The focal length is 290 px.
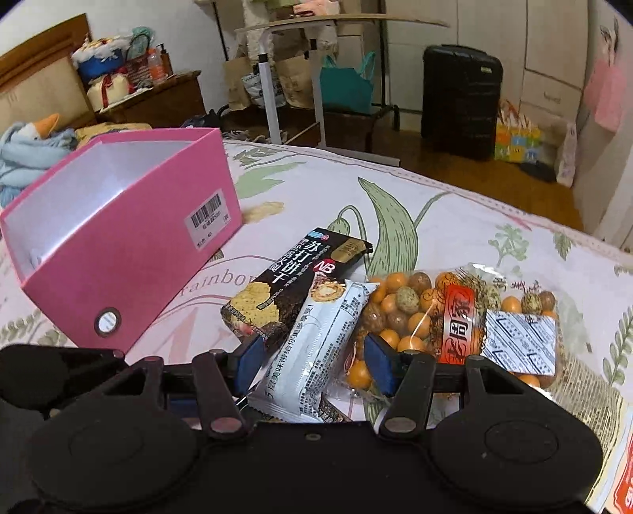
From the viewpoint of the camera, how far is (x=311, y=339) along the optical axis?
0.155 meters

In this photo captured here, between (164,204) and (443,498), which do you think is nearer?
(443,498)

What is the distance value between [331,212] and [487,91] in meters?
1.208

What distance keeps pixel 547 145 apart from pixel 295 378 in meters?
1.707

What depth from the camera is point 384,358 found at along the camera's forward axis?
0.354 feet

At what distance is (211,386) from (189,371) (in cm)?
1.8

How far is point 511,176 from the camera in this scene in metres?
1.107

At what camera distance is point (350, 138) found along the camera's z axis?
51.42 inches

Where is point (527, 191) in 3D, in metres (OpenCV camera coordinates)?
(0.966, -0.375, 1.025)

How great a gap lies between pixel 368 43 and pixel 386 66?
12.06 inches

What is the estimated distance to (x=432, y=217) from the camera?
27.4 centimetres

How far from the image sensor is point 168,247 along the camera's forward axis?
0.726 ft

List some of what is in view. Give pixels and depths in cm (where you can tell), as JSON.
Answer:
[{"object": "pink box", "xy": [119, 241], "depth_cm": 17.6}, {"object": "yellow packet", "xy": [586, 395]}, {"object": "white snack bar", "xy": [317, 356], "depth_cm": 14.8}, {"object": "side table", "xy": [269, 99], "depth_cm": 82.0}, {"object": "black suitcase", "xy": [459, 99], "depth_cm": 101.6}]

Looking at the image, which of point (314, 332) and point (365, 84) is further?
point (365, 84)

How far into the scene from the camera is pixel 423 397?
0.219 feet

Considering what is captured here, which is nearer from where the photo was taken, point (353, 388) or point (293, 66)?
point (353, 388)

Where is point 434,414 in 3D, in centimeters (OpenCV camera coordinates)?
(7.0, 8.0, 14.5)

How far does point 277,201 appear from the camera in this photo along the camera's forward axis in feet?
1.060
